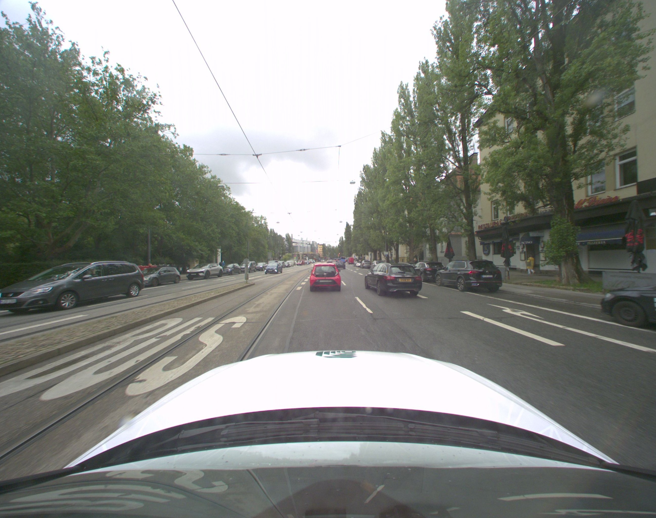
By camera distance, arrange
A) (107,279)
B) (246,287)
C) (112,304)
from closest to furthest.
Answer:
1. (112,304)
2. (107,279)
3. (246,287)

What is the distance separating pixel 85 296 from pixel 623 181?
3278 cm

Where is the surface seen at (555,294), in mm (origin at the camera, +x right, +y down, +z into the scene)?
(9780, 1507, 10395)

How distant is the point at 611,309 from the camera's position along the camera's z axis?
238 inches

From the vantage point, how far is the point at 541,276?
17.9 metres

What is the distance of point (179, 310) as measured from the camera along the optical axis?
25.7 ft

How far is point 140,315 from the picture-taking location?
22.1 ft

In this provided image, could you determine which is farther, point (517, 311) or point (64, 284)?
point (64, 284)

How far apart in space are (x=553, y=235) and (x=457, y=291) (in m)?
5.90

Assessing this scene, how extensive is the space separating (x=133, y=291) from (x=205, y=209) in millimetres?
36257

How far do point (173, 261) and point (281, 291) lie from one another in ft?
98.4

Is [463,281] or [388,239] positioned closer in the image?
[463,281]

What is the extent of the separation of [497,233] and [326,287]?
2308 centimetres

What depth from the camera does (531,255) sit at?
1991cm

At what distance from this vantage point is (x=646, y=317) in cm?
539

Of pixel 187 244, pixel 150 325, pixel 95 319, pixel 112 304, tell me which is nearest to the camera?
pixel 150 325

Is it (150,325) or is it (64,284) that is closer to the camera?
(150,325)

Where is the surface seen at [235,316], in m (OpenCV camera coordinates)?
(-2.57, 1.58, 6.93)

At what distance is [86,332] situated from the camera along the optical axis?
16.8 ft

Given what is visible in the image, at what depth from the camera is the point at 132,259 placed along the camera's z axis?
3154cm

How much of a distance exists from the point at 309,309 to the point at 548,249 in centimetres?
1348

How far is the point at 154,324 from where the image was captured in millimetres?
6263

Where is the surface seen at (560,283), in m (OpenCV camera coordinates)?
(12.14, 1.26, 12.61)
